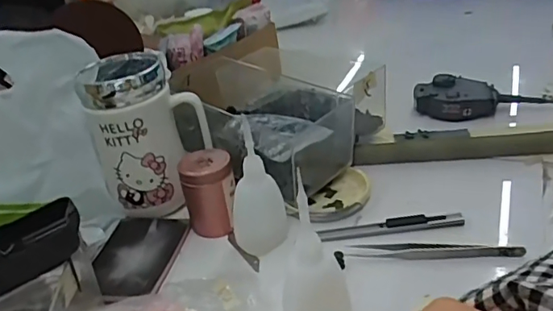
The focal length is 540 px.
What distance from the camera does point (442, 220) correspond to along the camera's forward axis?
43.5cm

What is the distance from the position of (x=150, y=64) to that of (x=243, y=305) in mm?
228

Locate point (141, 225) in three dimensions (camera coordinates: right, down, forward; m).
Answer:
(-0.123, 0.063, 0.490)

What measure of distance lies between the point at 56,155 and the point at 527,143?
1.440 feet

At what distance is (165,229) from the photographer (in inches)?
18.72

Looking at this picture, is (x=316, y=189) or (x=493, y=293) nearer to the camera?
(x=493, y=293)

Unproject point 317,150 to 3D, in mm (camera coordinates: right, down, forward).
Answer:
(38, -5, 500)

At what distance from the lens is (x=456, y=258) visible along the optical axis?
0.402m

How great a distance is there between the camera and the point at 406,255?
0.409 meters

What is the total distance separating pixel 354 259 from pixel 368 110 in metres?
0.230

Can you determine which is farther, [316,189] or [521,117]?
[521,117]

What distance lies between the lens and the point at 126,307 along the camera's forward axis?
377 mm

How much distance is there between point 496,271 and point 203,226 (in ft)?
0.781

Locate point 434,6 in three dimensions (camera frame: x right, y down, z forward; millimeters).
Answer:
(318, -301, 1087)

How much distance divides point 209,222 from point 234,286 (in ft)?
0.274

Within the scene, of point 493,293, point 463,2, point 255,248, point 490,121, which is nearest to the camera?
point 493,293

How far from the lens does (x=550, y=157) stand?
500mm

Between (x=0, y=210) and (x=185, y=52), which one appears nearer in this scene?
(x=0, y=210)

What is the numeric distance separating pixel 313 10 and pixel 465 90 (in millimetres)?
466

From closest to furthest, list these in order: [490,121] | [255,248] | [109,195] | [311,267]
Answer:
[311,267], [255,248], [109,195], [490,121]

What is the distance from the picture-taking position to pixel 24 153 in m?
0.497

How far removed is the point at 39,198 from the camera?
0.503m

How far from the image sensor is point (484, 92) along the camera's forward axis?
0.596 m
